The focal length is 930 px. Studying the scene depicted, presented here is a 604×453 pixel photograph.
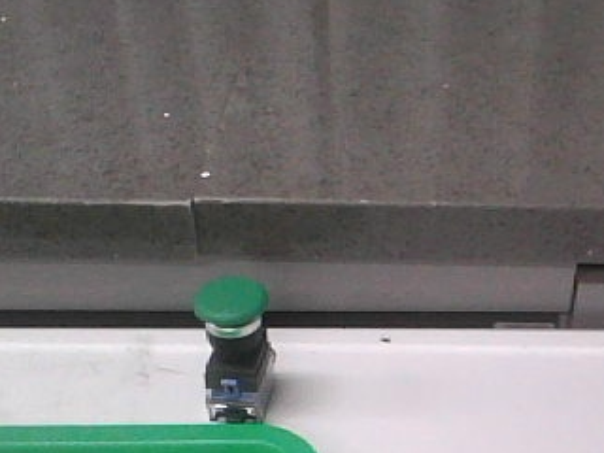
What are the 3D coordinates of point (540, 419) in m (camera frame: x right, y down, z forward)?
(0.131, 0.107, 0.499)

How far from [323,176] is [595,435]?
8.44 inches

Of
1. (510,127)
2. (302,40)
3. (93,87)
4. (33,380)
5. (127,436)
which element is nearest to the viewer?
(127,436)

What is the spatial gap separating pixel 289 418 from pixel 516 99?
279mm

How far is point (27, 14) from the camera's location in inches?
31.30

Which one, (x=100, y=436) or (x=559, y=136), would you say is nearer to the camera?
(x=100, y=436)

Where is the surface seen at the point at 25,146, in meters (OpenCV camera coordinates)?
(-0.167, -0.048, 0.598)

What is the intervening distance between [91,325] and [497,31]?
0.393 m

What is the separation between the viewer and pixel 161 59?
71.2 centimetres

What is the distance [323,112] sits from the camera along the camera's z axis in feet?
2.064

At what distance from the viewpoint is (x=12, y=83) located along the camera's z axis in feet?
2.223

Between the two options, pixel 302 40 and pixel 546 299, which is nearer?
pixel 546 299

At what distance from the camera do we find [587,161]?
55.8cm

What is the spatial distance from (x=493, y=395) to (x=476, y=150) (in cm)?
15.5

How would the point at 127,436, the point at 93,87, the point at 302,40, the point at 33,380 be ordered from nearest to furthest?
the point at 127,436
the point at 33,380
the point at 93,87
the point at 302,40

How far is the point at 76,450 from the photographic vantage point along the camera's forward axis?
18.30 inches

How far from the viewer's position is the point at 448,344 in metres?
0.559

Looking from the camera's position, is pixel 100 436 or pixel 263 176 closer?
pixel 100 436

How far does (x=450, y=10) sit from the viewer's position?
795 millimetres

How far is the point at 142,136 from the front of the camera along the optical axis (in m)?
0.604

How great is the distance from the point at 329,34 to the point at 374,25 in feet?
0.137

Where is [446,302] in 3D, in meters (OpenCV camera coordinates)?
(0.090, 0.048, 0.574)

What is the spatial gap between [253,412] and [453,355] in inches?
5.04
